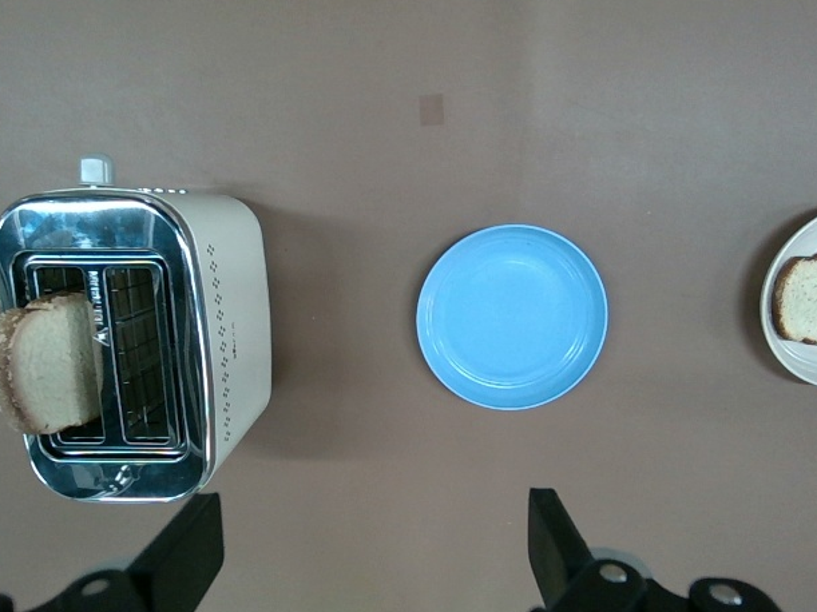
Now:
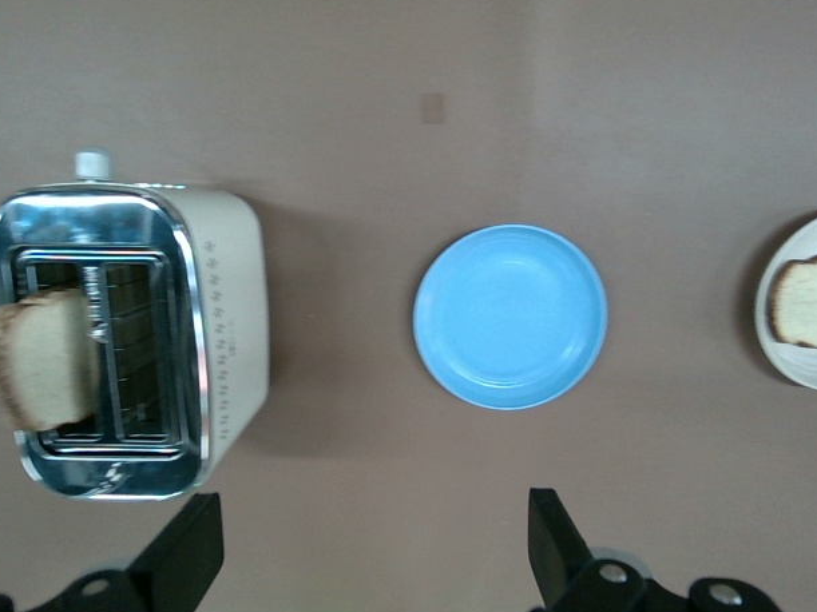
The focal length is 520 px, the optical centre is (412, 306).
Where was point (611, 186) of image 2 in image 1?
[612, 185]
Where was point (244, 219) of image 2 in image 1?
[245, 223]
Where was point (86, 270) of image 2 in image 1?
[89, 275]
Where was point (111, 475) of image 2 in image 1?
[119, 478]
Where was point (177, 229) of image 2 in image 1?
[179, 233]
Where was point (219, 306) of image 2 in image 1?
[222, 309]
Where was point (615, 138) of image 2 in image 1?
[616, 136]
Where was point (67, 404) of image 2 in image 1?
[72, 407]
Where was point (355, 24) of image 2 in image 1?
[353, 27]
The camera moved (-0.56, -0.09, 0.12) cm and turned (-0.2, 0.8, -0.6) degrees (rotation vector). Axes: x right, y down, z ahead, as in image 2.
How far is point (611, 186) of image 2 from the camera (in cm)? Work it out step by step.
Same point in image 1: (612, 185)
Lens distortion: small
Corrected for the turn = (612, 185) rotated by (0.2, -0.8, 0.6) degrees = (605, 186)
Parallax in x = 605 - 611 = -6 px, too small to triangulate
Depth ~ 53.3 cm
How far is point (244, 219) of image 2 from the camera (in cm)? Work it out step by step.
Same point in image 1: (245, 223)
Lens distortion: small
Corrected for the turn = (245, 223) rotated by (0.2, -0.8, 0.6) degrees = (238, 219)
Parallax in x = 238 - 244 = -6 px, too small to triangulate
Depth ~ 49.0 cm
